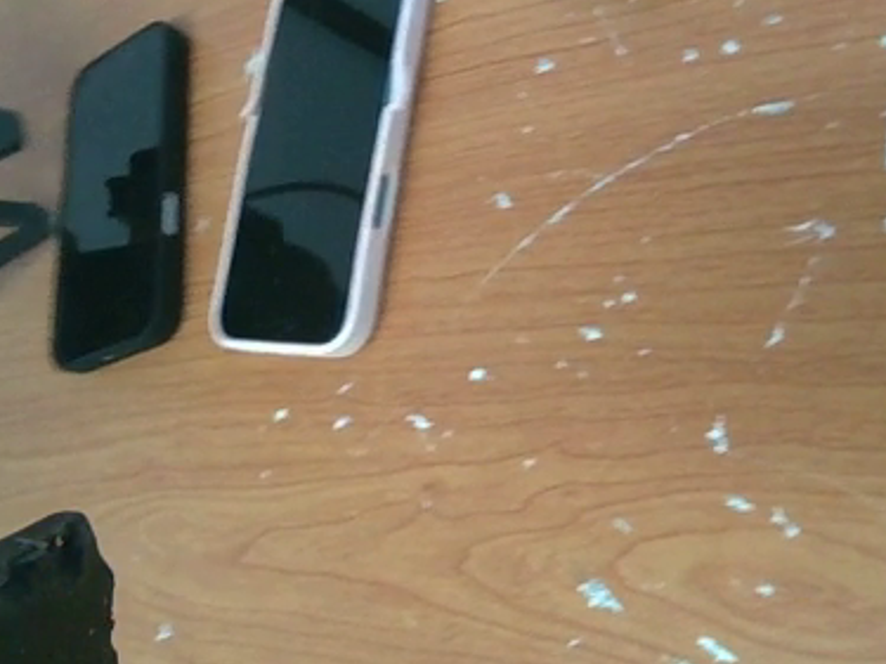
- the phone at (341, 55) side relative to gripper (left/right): left
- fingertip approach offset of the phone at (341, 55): 26.3 cm
